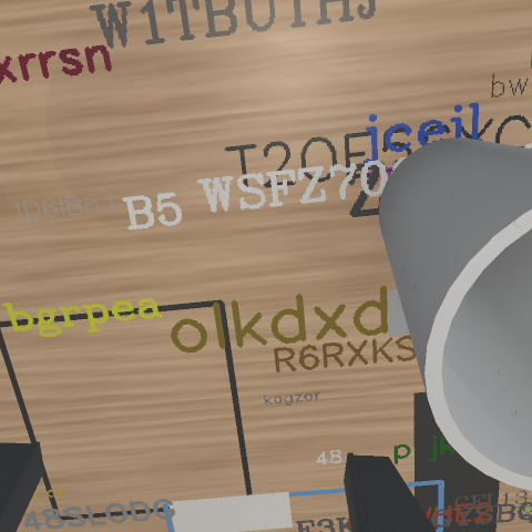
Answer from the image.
The camera is separated from the surface at (150, 292) by 7.6 inches.
The estimated depth of the surface at (100, 192) from the camera is 7.1 inches.
To point straight at the surface at (100, 192), the robot's hand shifts in its camera picture up.
In this image, the surface at (150, 292) sits on the gripper's left.
